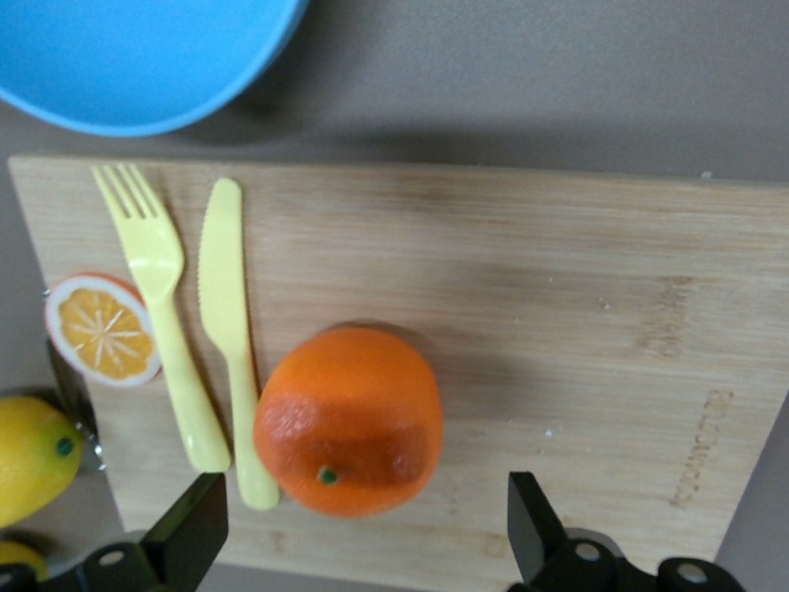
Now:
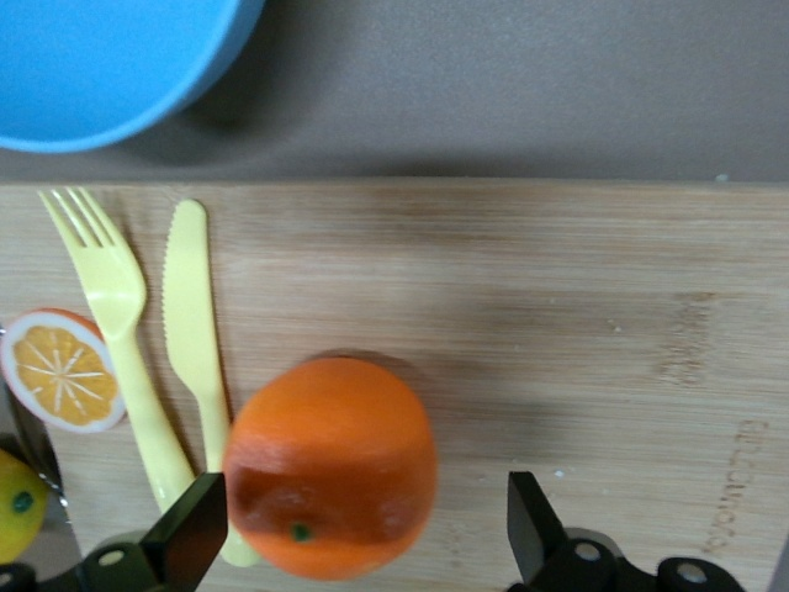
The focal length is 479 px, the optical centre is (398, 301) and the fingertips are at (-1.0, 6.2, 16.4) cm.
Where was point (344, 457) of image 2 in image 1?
[366, 414]
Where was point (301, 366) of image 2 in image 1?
[326, 335]
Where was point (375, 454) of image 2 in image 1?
[391, 413]
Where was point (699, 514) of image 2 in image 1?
[669, 471]
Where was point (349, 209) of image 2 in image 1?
[372, 191]
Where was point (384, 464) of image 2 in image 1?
[398, 422]
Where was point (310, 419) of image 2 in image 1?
[335, 382]
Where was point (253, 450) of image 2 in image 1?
[285, 406]
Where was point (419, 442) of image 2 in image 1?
[429, 404]
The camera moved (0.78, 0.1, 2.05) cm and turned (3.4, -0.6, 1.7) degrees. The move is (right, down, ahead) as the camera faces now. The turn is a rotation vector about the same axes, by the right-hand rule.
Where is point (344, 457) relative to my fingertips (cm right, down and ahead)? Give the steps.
In image 1: (366, 414)
Lens distortion: small
With the camera's turn undone = (366, 414) rotated by (-3.4, 0.6, -1.7) degrees = (374, 445)
Parallax in x = 374 - 344 = 30 px
Pixels from centre = 374 - 398 = -24 px
Depth = (focal length × move right - pixels from centre × move ahead) / parallax = (479 × 0.78 - (-24) × 2.05) / 30 = (373.62 - (-49.2)) / 30 = 422.82 / 30 = 14.1 cm
Right of the camera = (x - centre x) × depth / focal length = (344 - 398) × 14.1 / 479 = -1.6 cm
Down from the camera = (y - centre y) × depth / focal length = (457 - 301) × 14.1 / 479 = 4.6 cm
From the fingertips = (right, down, depth) - fingertips = (-1.6, 4.6, 14.1) - (-1.0, 6.2, 16.4) = (-0.6, -1.6, -2.3) cm
Would closing now pinch that exact spot? no
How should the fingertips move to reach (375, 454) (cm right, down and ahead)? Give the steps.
In image 1: (391, 413)
Lens distortion: small
With the camera's turn undone = (391, 413) rotated by (-3.4, 0.6, -1.7) degrees = (400, 444)
Parallax in x = 400 - 375 = 25 px
Pixels from centre = 400 - 398 = 2 px
Depth = (focal length × move right - pixels from centre × move ahead) / parallax = (479 × 0.78 - 2 × 2.05) / 25 = (373.62 - 4.1) / 25 = 369.52 / 25 = 14.8 cm
Right of the camera = (x - centre x) × depth / focal length = (375 - 398) × 14.8 / 479 = -0.7 cm
Down from the camera = (y - centre y) × depth / focal length = (454 - 301) × 14.8 / 479 = 4.7 cm
From the fingertips = (right, down, depth) - fingertips = (-0.7, 4.7, 14.8) - (-1.0, 6.2, 16.4) = (0.3, -1.5, -1.6) cm
Would closing now pinch that exact spot? maybe
